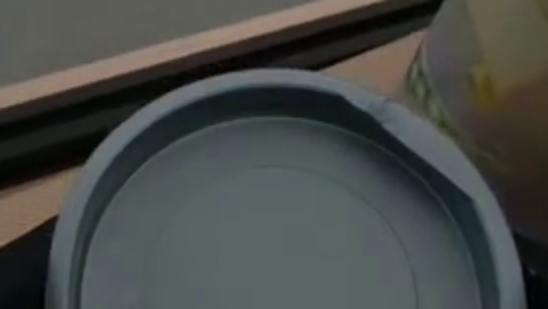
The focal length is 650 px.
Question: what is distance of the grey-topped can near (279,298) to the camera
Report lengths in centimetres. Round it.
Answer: Approximately 9 cm.

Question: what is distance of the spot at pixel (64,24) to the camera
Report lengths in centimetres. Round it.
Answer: Approximately 130 cm.

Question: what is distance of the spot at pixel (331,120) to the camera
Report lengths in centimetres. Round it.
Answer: Approximately 10 cm.

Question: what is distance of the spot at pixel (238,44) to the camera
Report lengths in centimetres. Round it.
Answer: Approximately 24 cm.

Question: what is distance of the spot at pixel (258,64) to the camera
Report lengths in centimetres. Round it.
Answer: Approximately 24 cm.

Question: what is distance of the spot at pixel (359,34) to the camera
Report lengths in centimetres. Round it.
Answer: Approximately 25 cm.

